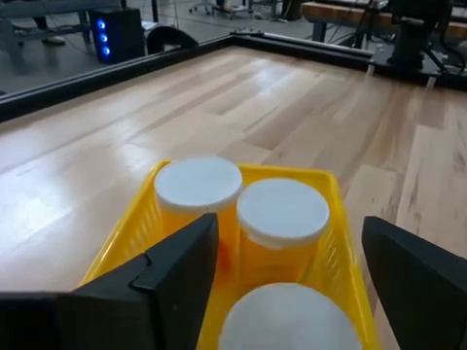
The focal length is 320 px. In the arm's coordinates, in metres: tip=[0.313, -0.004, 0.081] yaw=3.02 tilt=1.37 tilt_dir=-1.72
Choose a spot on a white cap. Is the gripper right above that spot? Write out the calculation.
White cap: pixel (282, 209)
Where the gripper would land: below the picture
Error right in the picture ≈ -0.001 m
Error up in the picture ≈ 0.041 m
Picture right, in the arm's axes = (cos(yaw), sin(yaw)) = (cos(3.02), sin(3.02)) = (-0.993, 0.121)
Picture up, in the arm's axes = (-sin(yaw), cos(yaw)) = (-0.121, -0.993)
Move = error right · picture right + error up · picture up = -0.001 · (-0.993, 0.121) + 0.041 · (-0.121, -0.993) = (-0.004, -0.041) m
New position = tip + move = (0.313, -0.004) + (-0.004, -0.041) = (0.309, -0.045) m
Distance to move = √((-0.004)² + (-0.041)²) = 0.041 m
Lined up (within 0.02 m)? 0.041 ≥ 0.02, so no
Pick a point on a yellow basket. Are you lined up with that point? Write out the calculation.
Yellow basket: pixel (335, 276)
Where the gripper would land: below the picture
Error right in the picture ≈ 0.026 m
Error up in the picture ≈ 0.019 m
Picture right, in the arm's axes = (cos(yaw), sin(yaw)) = (cos(3.02), sin(3.02)) = (-0.993, 0.121)
Picture up, in the arm's axes = (-sin(yaw), cos(yaw)) = (-0.121, -0.993)
Move = error right · picture right + error up · picture up = 0.026 · (-0.993, 0.121) + 0.019 · (-0.121, -0.993) = (-0.028, -0.016) m
New position = tip + move = (0.313, -0.004) + (-0.028, -0.016) = (0.285, -0.020) m
Distance to move = √((-0.028)² + (-0.016)²) = 0.032 m
Lined up (within 0.02 m)? 0.032 ≥ 0.02, so no
